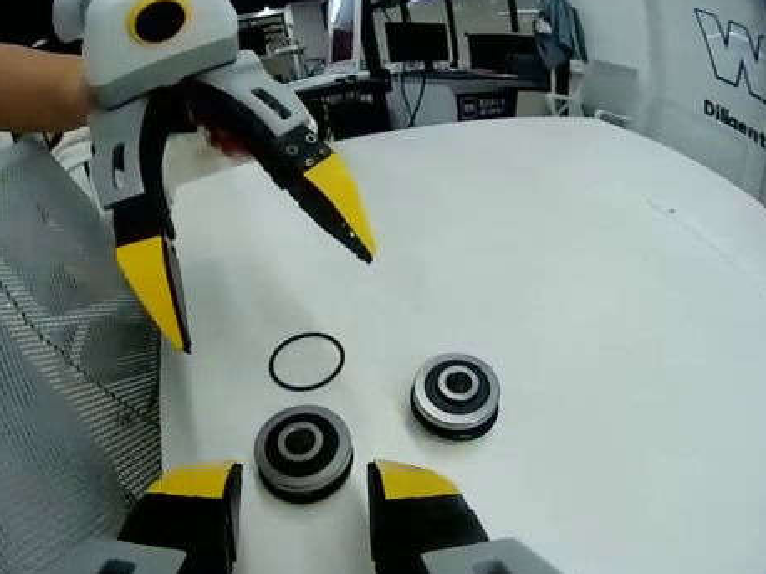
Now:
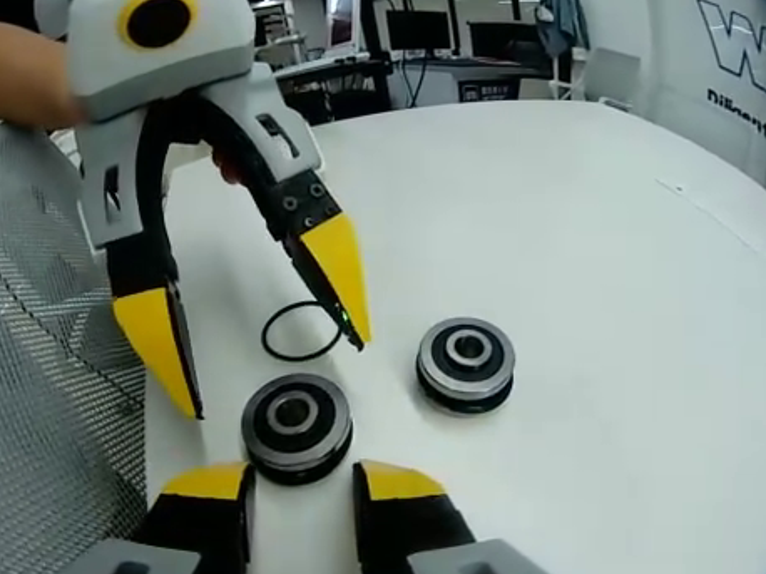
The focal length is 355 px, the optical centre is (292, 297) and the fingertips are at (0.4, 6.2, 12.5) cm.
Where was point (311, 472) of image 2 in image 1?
[317, 493]
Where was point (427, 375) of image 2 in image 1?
[420, 408]
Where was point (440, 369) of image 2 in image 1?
[432, 402]
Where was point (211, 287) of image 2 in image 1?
[216, 313]
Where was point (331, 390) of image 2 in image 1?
[335, 421]
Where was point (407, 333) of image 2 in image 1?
[403, 364]
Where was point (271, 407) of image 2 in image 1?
[281, 436]
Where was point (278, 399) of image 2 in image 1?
[287, 428]
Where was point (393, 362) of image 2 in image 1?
[390, 391]
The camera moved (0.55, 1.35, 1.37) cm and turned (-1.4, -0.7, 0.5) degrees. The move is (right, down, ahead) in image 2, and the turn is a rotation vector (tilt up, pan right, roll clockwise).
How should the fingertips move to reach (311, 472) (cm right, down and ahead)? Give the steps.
In image 1: (317, 493)
Lens distortion: large, but it mostly cancels out here
Without the rotation = (317, 493) rotated by (1.4, 0.7, -0.5) degrees = (323, 482)
Parallax in x = 323 - 311 = 12 px
Pixels from centre = 323 - 292 = 31 px
Depth = (focal length · move right - pixels from centre · move ahead) / parallax = (355 · 0.55 - 31 · 1.37) / 12 = (195.25 - 42.47) / 12 = 152.78 / 12 = 12.7 cm
Right of the camera ≈ 0.7 cm
Down from the camera ≈ 6.8 cm
Offset = (right, down, depth) - fingertips = (0.7, 6.8, 12.7) - (0.4, 6.2, 12.5) = (0.3, 0.6, 0.2) cm
Would the fingertips close on that exact spot? yes
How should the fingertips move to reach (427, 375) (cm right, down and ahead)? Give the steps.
In image 1: (420, 408)
Lens distortion: too large to triangulate
Estimated depth ≈ 13.2 cm
Right of the camera ≈ 5.4 cm
Down from the camera ≈ 3.1 cm
Offset = (right, down, depth) - fingertips = (5.4, 3.1, 13.2) - (0.4, 6.2, 12.5) = (5.0, -3.1, 0.7) cm
Would the fingertips close on that exact spot? no
